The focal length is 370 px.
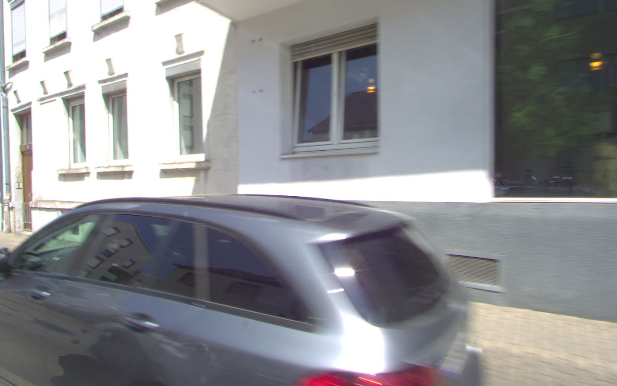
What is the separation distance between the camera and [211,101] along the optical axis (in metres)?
6.75

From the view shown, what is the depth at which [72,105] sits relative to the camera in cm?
989

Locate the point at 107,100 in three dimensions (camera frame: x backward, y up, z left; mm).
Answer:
(-8726, 2117, 4793)

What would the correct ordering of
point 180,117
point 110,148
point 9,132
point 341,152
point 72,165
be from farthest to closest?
point 9,132 > point 72,165 > point 110,148 > point 180,117 > point 341,152

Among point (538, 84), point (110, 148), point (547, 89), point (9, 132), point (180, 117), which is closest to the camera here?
point (547, 89)

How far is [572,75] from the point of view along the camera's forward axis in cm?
396

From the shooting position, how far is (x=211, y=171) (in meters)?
6.80

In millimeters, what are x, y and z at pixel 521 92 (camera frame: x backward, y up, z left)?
(-4342, 1119, -2453)

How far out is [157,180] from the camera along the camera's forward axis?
764 cm

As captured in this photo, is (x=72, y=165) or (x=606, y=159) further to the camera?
(x=72, y=165)

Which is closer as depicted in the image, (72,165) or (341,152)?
(341,152)

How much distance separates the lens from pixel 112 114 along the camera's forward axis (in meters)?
8.78

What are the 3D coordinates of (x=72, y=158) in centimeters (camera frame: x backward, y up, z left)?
(-993, 91, 640)

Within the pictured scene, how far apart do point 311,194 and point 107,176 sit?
5676 millimetres

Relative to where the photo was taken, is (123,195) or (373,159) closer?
(373,159)

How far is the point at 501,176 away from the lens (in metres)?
4.84

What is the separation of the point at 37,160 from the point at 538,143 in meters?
12.2

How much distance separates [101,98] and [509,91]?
856cm

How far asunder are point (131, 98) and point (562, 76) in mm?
7752

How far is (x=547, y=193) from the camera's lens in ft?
13.3

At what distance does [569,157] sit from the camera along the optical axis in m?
4.22

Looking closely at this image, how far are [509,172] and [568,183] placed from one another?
637 millimetres

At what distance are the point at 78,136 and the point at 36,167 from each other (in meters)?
1.74
